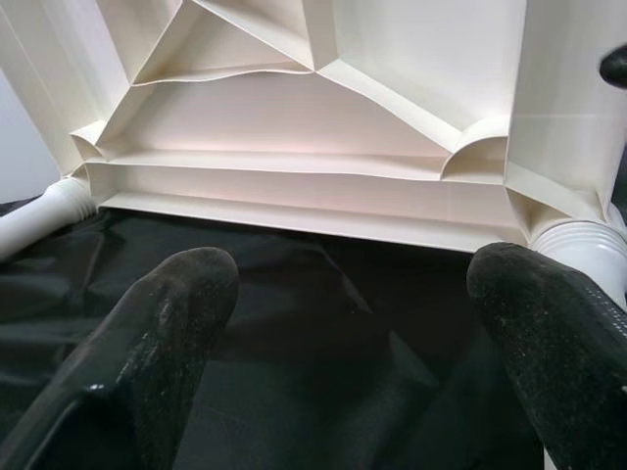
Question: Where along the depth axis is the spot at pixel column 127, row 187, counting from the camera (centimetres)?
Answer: 42.4

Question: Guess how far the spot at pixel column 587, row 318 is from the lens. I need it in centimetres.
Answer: 6.3

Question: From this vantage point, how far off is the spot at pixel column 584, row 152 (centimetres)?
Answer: 21.5

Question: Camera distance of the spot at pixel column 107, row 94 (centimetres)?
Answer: 37.9

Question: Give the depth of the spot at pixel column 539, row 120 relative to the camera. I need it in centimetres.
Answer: 21.7

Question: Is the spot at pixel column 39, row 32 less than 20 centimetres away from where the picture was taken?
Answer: no

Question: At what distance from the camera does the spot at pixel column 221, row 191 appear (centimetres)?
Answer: 35.9

